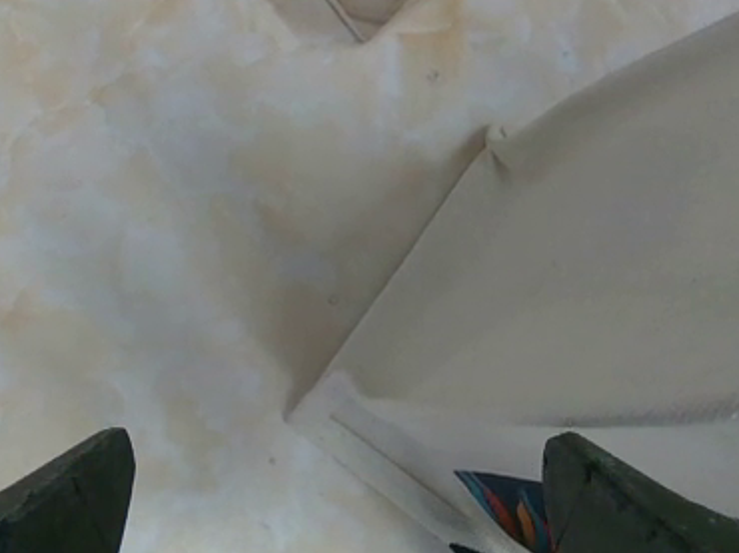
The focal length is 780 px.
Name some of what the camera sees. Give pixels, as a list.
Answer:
- canvas bag (724, 274)

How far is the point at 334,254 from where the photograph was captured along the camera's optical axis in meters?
0.296

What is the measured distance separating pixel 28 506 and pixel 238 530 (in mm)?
177

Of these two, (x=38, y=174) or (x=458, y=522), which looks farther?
(x=458, y=522)

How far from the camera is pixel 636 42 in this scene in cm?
36.3

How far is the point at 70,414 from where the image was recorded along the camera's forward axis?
25.3cm

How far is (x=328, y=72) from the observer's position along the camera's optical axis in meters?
0.305

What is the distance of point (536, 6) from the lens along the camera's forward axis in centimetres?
34.5

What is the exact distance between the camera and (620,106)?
24.9 centimetres

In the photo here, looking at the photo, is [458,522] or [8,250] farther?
[458,522]

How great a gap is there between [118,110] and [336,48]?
87 mm

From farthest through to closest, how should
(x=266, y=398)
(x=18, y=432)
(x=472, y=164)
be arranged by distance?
(x=472, y=164) > (x=266, y=398) > (x=18, y=432)

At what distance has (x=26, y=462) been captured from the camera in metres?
0.246

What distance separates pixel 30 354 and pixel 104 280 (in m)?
0.035

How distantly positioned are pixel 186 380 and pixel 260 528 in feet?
0.194

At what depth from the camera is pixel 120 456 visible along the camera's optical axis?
14.0 cm

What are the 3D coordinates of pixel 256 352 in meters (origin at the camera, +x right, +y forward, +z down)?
(-0.041, 0.280, 0.028)

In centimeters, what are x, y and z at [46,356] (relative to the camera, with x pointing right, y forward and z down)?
(-10.7, 25.3, 2.6)
